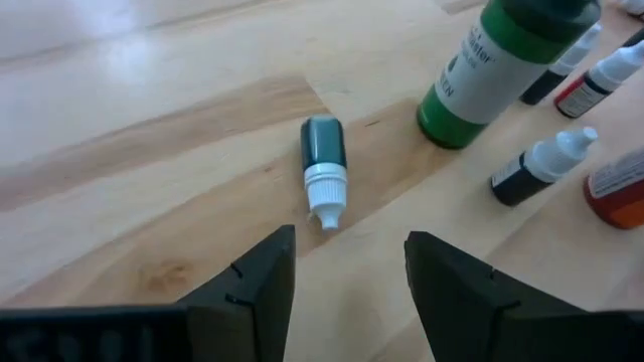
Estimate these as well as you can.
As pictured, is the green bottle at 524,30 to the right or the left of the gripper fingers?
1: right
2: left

1: right

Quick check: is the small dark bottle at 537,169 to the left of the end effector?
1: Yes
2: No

2: No

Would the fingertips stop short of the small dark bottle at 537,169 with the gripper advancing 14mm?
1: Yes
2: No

1: Yes

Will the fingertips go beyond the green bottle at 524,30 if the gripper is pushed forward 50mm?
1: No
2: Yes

2: Yes

